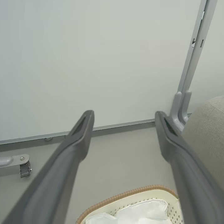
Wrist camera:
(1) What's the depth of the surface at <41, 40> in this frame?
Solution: About 54.4cm
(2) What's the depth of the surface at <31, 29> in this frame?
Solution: About 52.0cm
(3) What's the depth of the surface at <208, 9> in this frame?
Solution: About 63.3cm
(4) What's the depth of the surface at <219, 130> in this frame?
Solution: About 46.0cm
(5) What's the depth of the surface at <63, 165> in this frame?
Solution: About 7.2cm
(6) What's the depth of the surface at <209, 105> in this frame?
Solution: About 52.8cm
